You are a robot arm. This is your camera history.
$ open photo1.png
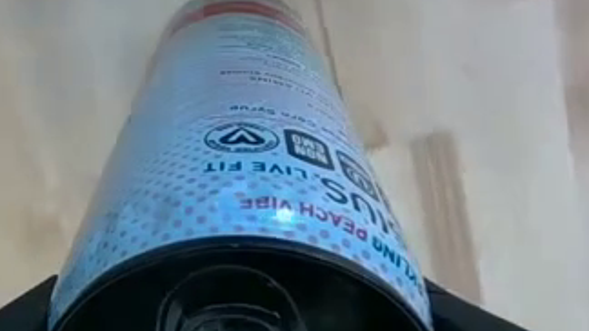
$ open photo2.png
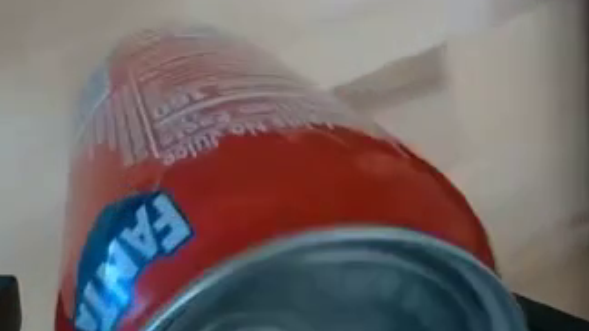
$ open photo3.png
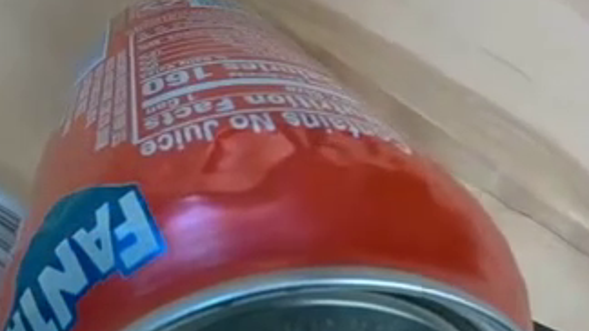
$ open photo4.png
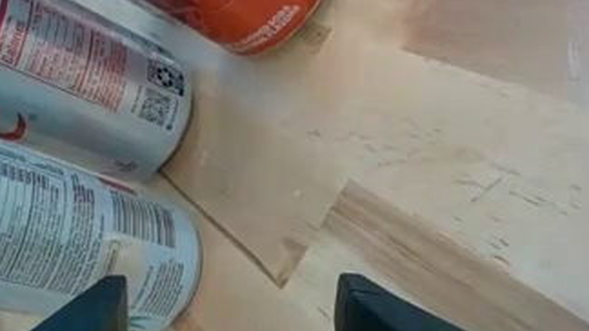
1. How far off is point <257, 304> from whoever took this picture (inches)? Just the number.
8.4
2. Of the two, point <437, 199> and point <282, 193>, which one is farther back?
point <282, 193>
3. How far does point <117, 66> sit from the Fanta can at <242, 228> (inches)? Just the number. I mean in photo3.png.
2.3
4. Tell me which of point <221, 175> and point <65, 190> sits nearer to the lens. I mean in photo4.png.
point <65, 190>
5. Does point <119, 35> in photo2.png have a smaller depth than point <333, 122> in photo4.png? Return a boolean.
true
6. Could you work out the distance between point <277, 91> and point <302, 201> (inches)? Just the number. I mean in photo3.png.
0.9
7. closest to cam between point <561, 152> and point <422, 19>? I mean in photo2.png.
point <422, 19>
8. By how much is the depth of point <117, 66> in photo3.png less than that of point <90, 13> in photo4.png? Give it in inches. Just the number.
5.4
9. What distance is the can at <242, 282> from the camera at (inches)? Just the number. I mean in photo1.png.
2.9
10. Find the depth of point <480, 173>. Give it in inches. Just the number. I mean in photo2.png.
9.2
